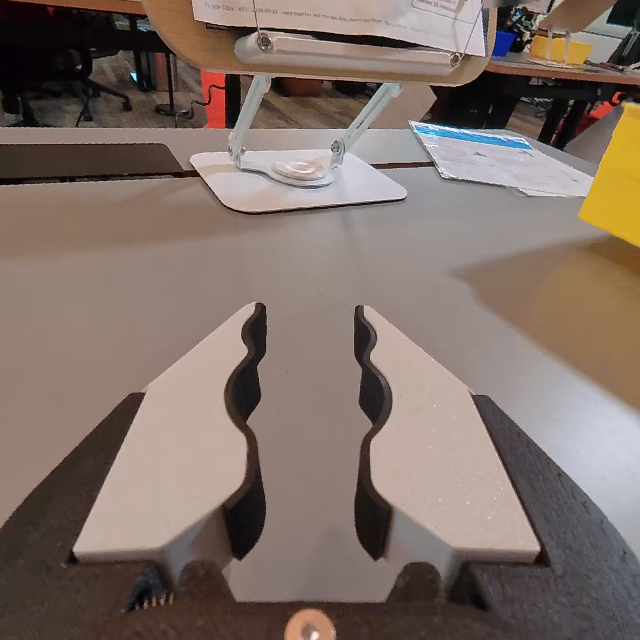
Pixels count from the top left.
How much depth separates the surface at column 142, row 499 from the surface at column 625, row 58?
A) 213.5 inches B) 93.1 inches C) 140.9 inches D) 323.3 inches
C) 140.9 inches
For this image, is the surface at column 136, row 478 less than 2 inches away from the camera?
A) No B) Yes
A) No
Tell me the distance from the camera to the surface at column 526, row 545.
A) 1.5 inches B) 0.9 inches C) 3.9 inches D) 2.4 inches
D) 2.4 inches
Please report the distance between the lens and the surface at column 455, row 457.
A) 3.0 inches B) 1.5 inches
A) 3.0 inches
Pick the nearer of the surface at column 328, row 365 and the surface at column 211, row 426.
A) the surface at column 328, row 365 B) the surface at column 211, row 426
B) the surface at column 211, row 426
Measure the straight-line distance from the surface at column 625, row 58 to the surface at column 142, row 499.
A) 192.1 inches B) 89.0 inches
A) 192.1 inches
